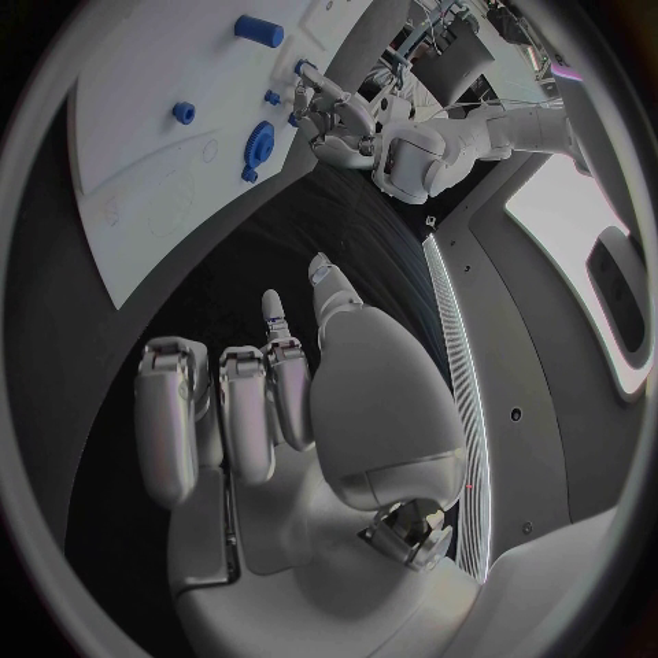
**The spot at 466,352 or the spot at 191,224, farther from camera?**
the spot at 466,352

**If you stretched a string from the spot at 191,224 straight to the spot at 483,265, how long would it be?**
about 96 inches

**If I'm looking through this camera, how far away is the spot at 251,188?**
about 12 inches

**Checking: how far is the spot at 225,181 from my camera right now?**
about 8 inches

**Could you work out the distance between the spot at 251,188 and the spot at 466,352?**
about 69 inches

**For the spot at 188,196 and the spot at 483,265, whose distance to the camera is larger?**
the spot at 483,265

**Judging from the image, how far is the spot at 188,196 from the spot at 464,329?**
about 77 inches

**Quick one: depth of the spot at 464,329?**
about 57 inches

